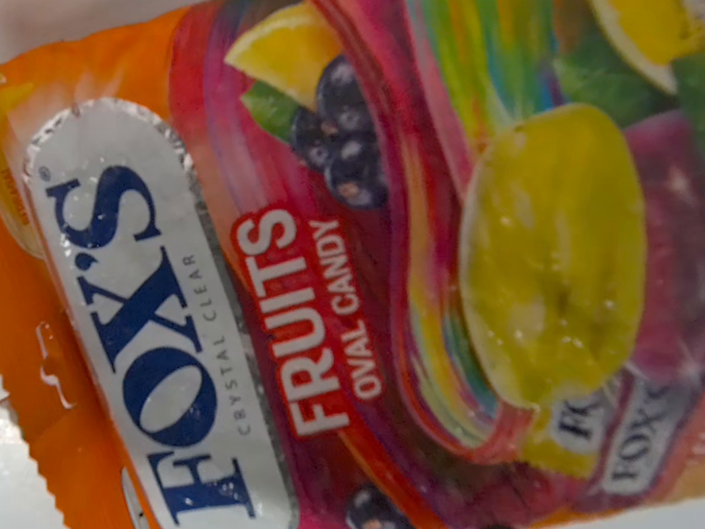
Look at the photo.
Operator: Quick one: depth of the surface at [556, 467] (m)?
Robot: Around 0.126 m
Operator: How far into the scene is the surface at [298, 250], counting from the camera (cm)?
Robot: Around 10.2 cm
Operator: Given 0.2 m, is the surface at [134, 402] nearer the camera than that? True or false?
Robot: True
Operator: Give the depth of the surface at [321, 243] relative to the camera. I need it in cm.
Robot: Around 10.3 cm
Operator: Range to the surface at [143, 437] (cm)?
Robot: Around 11.0 cm
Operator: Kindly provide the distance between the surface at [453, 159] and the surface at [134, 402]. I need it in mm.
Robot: Around 74 mm
